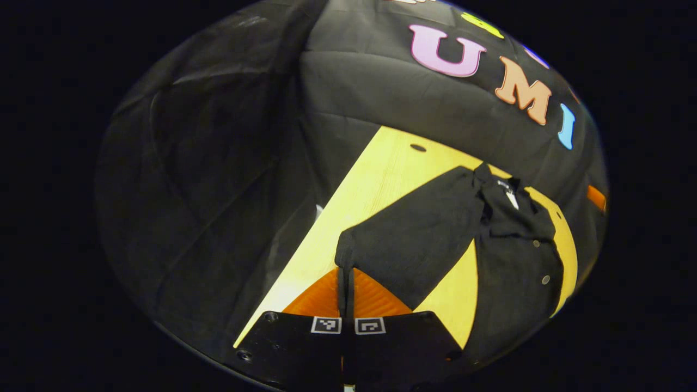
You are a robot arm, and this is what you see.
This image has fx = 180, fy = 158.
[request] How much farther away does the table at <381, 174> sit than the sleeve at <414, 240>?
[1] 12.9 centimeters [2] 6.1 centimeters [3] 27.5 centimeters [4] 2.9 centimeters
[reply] [1] 12.9 centimeters
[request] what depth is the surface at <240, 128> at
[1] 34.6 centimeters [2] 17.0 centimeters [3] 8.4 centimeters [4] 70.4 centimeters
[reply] [1] 34.6 centimeters
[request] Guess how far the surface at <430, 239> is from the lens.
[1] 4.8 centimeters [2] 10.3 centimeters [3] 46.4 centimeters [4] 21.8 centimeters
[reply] [4] 21.8 centimeters
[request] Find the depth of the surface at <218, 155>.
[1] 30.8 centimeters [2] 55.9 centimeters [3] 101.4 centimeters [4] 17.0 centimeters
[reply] [1] 30.8 centimeters
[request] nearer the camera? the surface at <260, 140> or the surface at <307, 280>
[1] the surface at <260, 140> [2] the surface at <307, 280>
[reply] [2] the surface at <307, 280>
